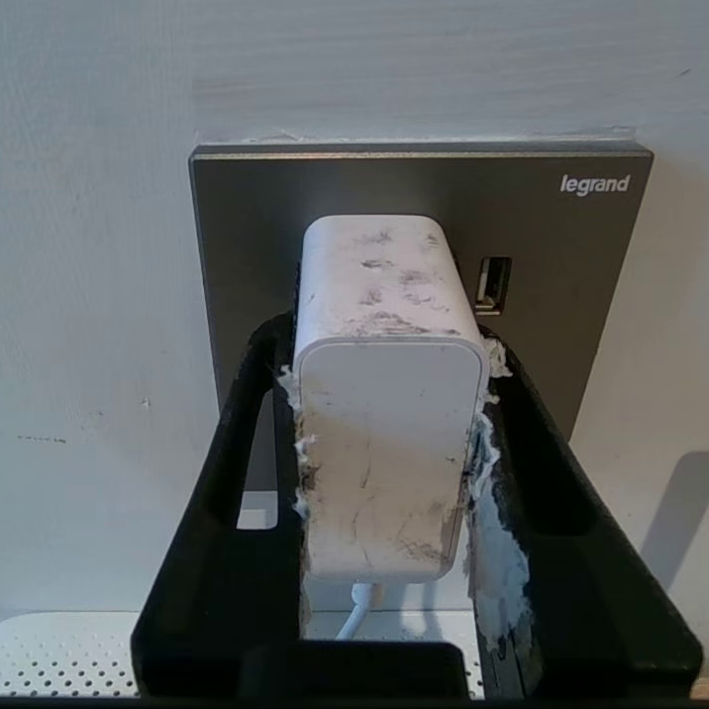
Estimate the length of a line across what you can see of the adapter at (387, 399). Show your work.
True size ≈ 3.0 cm
Edges: (289, 399), (487, 399)
Size in pixels = 487 - 289 = 198 px
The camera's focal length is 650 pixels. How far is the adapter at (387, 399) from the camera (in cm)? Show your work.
Distance from the camera = focal length × true size / size in pixels = 650 × 3.0 / 198 = 9.8 cm
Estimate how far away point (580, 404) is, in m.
0.166
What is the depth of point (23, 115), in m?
0.127
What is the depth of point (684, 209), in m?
0.138
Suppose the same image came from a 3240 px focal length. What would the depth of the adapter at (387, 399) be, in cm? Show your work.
Distance from the camera = focal length × true size / size in pixels = 3240 × 3.0 / 198 = 49.1 cm
